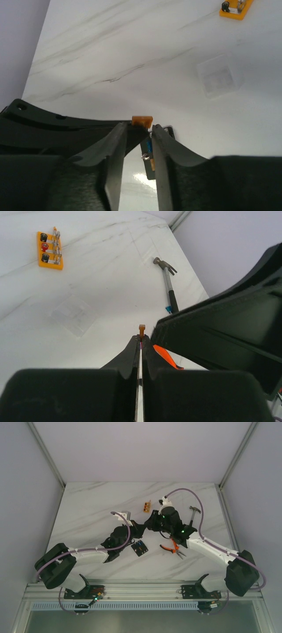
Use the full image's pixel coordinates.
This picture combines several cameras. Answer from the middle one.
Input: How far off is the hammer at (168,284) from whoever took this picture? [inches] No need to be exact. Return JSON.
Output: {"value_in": 19}
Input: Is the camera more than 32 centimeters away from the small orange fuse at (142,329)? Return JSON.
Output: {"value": false}
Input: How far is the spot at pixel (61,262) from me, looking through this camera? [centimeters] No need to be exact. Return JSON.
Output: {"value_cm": 31}
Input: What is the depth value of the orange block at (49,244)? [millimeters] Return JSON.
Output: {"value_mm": 315}
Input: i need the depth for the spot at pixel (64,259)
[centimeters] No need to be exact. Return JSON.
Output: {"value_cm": 33}
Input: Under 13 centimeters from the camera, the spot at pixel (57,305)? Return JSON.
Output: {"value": false}
